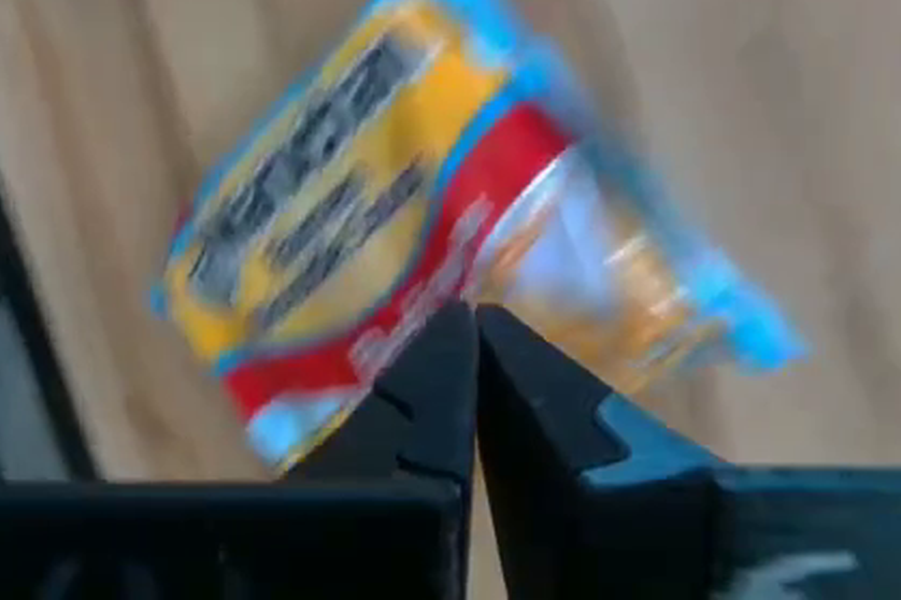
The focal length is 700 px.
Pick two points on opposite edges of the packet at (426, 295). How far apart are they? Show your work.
True span ≈ 12.6 cm
Edges: (251, 439), (619, 138)
Apparent span = √((619 - 251)² + (439 - 138)²) = 475 px
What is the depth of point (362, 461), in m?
0.060
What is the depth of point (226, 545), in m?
0.036
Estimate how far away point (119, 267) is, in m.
0.247
